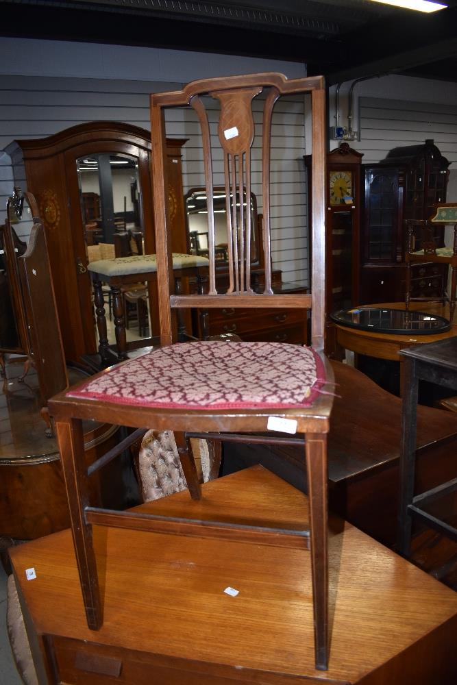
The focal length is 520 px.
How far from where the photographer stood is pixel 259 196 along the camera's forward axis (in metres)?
5.05

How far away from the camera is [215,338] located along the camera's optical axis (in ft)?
9.90

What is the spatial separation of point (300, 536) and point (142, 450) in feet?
3.92

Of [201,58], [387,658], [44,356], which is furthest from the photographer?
[201,58]

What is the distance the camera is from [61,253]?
11.5 ft

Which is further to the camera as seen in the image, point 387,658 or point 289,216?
point 289,216

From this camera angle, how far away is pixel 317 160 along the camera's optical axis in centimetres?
118

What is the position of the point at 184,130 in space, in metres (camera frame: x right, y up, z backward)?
(-0.38, 1.85, -4.56)

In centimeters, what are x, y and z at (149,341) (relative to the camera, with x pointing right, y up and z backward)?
(-55, 1, -368)

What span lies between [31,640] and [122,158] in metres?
3.04

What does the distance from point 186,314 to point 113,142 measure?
1.27m

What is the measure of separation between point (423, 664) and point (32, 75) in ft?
13.9

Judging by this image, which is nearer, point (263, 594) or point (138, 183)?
point (263, 594)

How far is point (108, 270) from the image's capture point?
2.93m

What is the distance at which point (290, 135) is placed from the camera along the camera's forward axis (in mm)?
5285

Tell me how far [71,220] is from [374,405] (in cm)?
238

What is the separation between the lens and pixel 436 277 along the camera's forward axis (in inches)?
256

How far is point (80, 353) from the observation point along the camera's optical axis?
368 cm

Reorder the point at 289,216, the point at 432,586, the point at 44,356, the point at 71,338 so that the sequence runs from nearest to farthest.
the point at 432,586
the point at 44,356
the point at 71,338
the point at 289,216

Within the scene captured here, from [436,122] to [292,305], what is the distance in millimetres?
6821

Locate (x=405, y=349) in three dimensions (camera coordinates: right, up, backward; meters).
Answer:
(0.49, -0.02, -1.44)

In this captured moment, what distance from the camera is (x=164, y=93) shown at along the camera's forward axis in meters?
1.30

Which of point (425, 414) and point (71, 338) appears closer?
point (425, 414)
